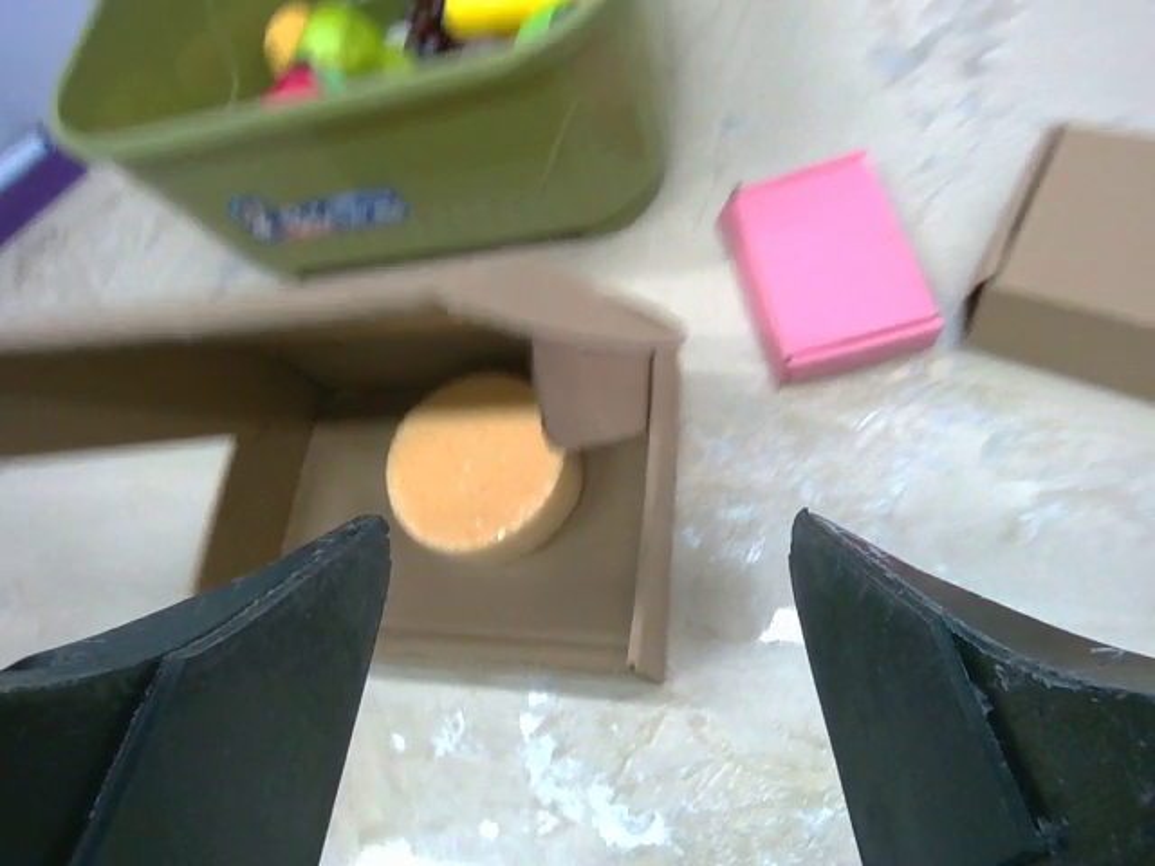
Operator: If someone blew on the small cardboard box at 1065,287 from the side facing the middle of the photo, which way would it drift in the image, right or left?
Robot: right
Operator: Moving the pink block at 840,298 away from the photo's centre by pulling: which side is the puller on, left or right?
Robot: right
